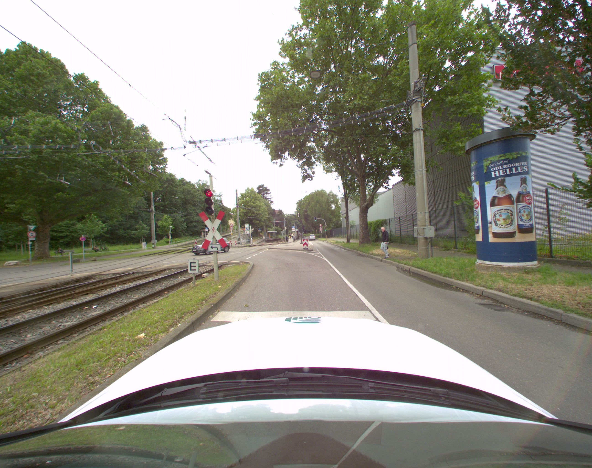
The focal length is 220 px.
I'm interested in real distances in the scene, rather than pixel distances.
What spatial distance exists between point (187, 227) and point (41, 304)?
213 ft

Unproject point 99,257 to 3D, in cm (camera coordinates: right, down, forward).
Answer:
(-2575, 316, 2848)

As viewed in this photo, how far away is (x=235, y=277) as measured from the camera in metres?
7.50

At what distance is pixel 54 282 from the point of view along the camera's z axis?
9.78 meters

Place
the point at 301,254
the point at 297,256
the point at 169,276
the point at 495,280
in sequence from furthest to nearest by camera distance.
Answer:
the point at 301,254 → the point at 297,256 → the point at 169,276 → the point at 495,280

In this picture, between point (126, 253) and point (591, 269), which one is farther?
point (126, 253)

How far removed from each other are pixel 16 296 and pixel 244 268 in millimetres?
7621

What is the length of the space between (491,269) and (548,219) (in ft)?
13.4

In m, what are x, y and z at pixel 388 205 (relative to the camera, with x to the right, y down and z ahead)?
(12.74, -3.93, 31.99)

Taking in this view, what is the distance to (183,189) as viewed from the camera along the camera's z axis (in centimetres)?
6573

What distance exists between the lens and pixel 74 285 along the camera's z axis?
1004cm

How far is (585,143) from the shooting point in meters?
3.84

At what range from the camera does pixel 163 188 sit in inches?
2392

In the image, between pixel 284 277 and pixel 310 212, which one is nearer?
pixel 284 277

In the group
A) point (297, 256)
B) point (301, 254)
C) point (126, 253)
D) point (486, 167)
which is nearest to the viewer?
point (486, 167)

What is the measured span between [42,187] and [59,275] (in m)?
17.7

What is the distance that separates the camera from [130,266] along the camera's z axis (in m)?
15.2

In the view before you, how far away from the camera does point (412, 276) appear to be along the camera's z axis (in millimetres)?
8170

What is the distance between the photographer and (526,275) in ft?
19.3

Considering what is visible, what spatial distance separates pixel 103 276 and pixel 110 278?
72.3 inches

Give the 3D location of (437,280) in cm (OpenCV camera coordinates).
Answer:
(449, 153, 725)

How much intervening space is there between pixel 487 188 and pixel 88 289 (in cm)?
1370
